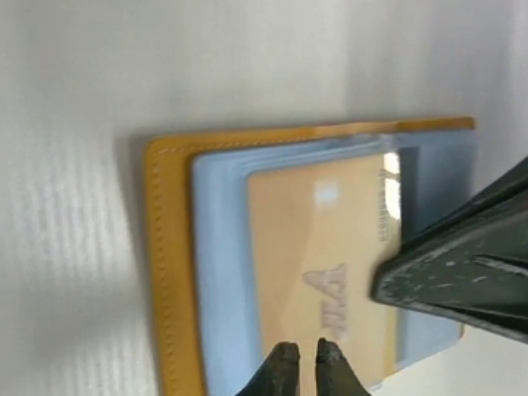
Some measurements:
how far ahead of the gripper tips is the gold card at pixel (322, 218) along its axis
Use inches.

2.3 in.

